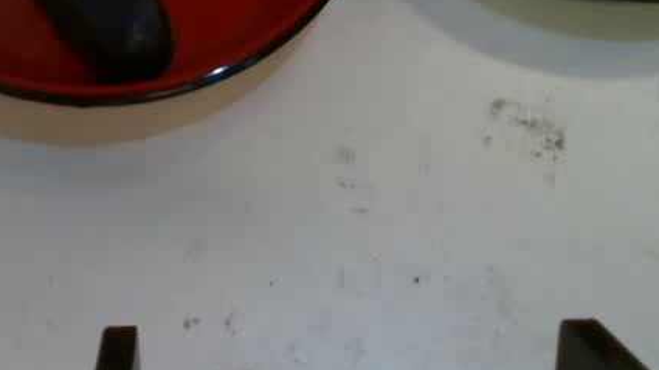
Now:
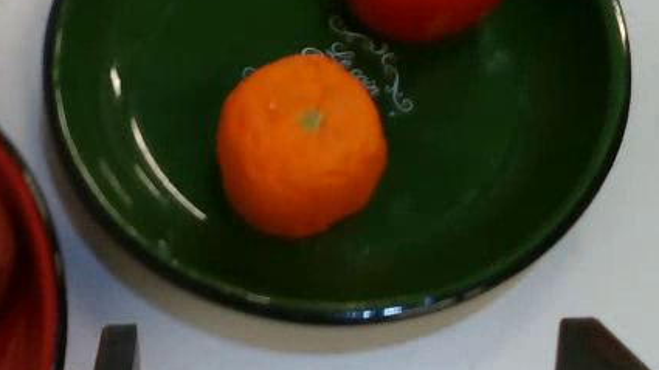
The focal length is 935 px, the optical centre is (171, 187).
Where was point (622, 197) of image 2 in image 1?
out of view
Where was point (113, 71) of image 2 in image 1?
out of view
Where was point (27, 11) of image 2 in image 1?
out of view
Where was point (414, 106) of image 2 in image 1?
out of view
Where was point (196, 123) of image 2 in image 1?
out of view
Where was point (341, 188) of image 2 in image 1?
out of view
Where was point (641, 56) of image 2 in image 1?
out of view
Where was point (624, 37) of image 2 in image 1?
out of view
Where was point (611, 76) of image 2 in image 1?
out of view
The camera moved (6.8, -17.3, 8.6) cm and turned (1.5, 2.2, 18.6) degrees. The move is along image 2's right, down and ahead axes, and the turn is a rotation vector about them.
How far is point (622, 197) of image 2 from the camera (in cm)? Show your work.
In image 1: out of view, so can't triangulate
Depth by eye ≈ 36.9 cm
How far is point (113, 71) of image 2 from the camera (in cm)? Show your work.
In image 1: out of view, so can't triangulate
Depth by eye ≈ 40.2 cm
